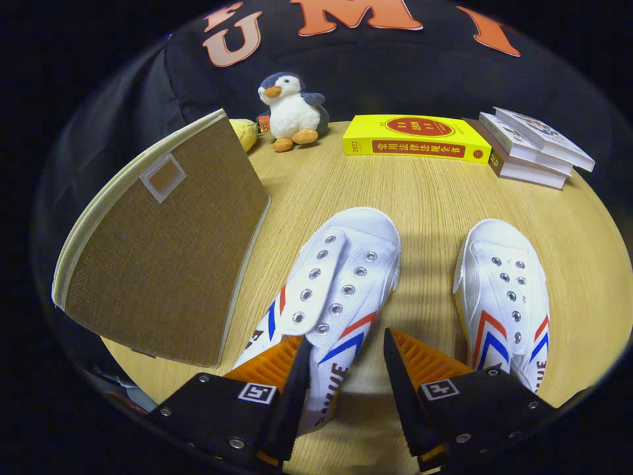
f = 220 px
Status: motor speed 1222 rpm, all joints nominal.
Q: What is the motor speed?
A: 1222 rpm
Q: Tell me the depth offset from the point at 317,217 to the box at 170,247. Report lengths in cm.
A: About -11.6 cm
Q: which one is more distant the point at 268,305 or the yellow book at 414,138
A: The yellow book at 414,138
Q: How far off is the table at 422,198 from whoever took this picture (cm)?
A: About 24.5 cm
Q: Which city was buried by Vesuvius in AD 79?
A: Pompeii was buried when Vesuvius erupted in AD 79.
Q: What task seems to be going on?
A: Handling or lacing a shoe
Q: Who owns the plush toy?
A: I can't tell from the photo who owns it.
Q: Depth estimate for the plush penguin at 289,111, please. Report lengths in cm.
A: About 39.2 cm
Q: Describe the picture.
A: A two-fingered gripper is over a wooden table with a pair of white canvas shoes, a plush penguin, some books and a brown woven object, in front of a dark cloth backdrop.
